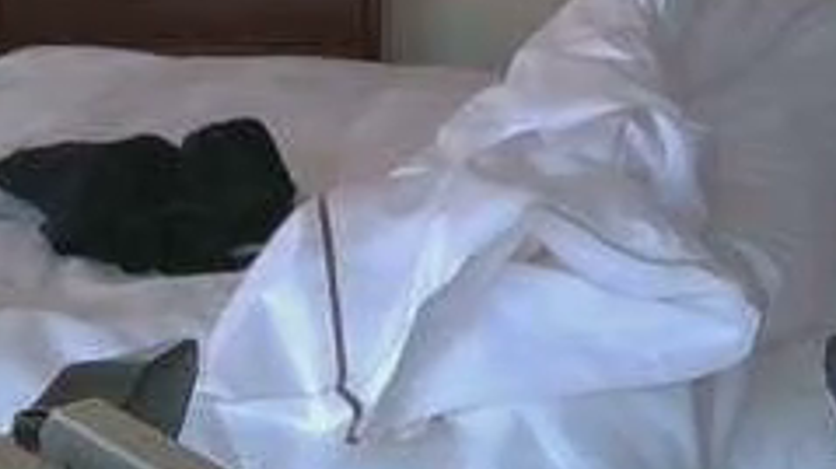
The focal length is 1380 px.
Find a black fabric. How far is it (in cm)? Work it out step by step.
Location: (141, 204)
Edge pixels: (47, 220), (293, 186)
Span in pixels = sqrt((293 - 47)**2 + (220 - 186)**2) = 248 px
Physical span ~ 22.8 cm
Depth = focal length * physical span / span in pixels = 1380 * 22.8 / 248 = 126.9 cm
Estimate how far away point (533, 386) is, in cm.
78.2
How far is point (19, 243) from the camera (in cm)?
118.0
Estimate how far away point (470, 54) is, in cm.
446.8
